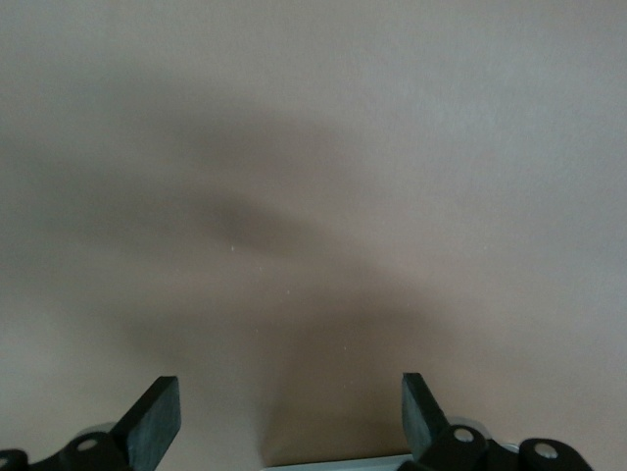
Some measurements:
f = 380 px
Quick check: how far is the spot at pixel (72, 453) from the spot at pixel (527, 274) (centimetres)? Close to 33.7 cm.
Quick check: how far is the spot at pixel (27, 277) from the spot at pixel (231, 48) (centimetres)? Close to 28.8 cm.
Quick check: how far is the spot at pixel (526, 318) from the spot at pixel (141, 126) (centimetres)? Close to 37.1 cm.
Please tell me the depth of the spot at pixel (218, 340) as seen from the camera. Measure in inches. Roughly 14.5 in.
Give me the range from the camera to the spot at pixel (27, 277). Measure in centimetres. It's 35.9 cm away.
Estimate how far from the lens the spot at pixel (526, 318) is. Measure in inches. That's 13.4 in.
